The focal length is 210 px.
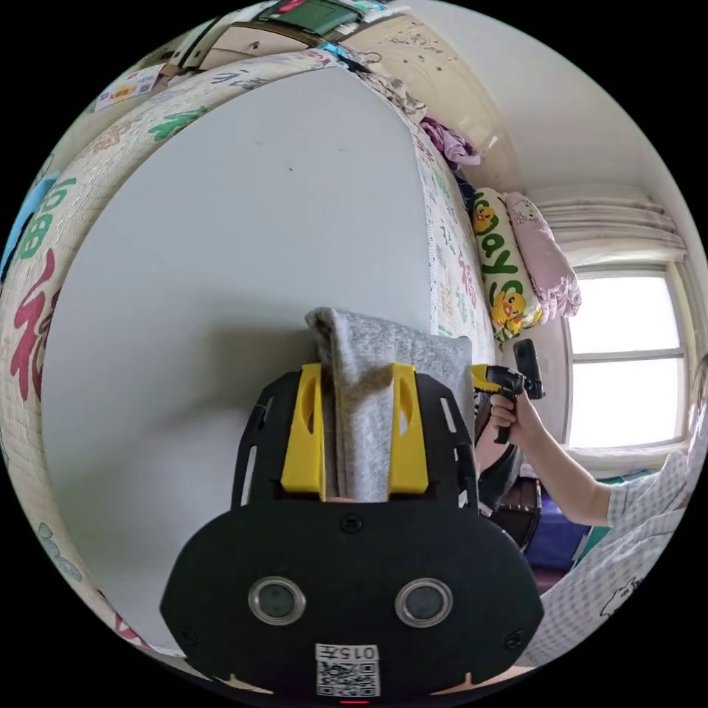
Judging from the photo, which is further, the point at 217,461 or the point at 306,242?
the point at 306,242

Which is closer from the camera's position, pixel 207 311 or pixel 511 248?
pixel 207 311

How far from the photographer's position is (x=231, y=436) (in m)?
0.13

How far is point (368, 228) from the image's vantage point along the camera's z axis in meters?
0.26

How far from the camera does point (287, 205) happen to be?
171 millimetres

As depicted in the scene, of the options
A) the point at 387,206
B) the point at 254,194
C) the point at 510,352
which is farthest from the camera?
the point at 510,352

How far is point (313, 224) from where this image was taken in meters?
0.19

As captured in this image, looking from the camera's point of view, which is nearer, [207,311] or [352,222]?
[207,311]

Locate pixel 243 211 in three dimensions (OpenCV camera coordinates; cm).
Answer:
(-10.2, -13.5, 13.9)

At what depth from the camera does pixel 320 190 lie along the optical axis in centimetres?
20.2

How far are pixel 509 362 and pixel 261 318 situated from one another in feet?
5.80

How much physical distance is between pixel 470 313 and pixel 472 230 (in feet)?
2.69

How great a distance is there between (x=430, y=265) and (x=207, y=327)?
0.45m

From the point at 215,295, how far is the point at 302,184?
0.17m

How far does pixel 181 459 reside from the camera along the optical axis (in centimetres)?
10.2

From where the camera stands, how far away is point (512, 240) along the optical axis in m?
0.89

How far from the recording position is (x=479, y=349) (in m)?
0.75

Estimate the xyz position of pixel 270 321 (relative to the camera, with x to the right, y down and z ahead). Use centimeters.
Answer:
(-7.2, -3.3, 16.1)

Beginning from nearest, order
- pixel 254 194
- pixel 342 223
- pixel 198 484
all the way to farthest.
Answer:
pixel 198 484 < pixel 254 194 < pixel 342 223

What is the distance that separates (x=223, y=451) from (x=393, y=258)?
32.9 centimetres

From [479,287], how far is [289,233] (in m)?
1.02

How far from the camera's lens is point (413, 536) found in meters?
0.04

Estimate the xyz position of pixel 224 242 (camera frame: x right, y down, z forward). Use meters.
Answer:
(-0.107, -0.097, 0.131)
